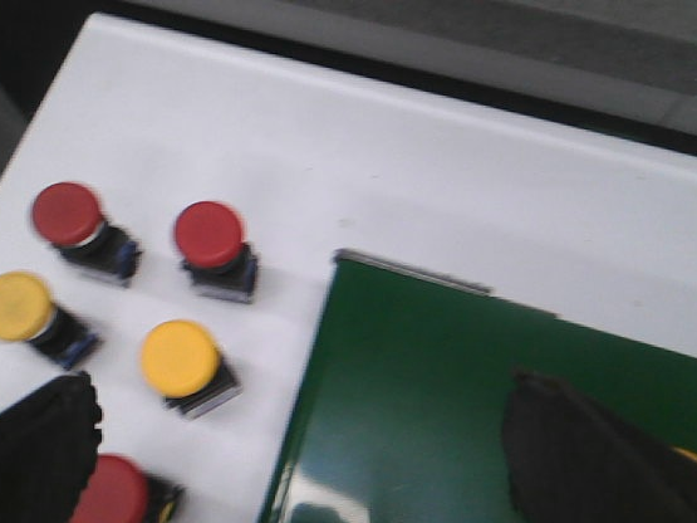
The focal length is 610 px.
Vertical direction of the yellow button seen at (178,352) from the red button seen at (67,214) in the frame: down
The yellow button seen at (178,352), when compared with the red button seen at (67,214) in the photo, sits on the right.
